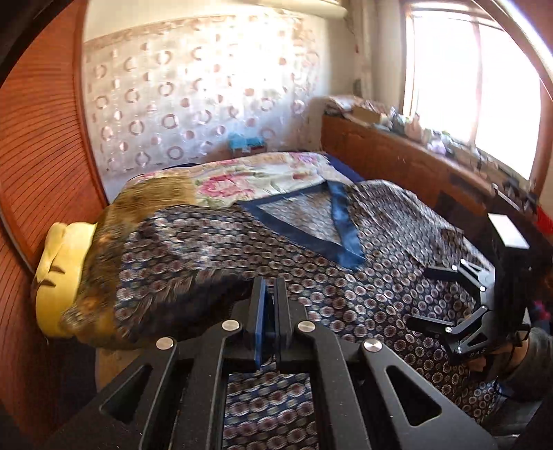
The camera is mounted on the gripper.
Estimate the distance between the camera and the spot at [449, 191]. 104 centimeters
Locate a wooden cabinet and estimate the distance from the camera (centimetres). [397, 155], 138 centimeters
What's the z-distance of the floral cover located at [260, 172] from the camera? 123 centimeters
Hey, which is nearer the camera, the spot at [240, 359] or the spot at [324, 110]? the spot at [240, 359]
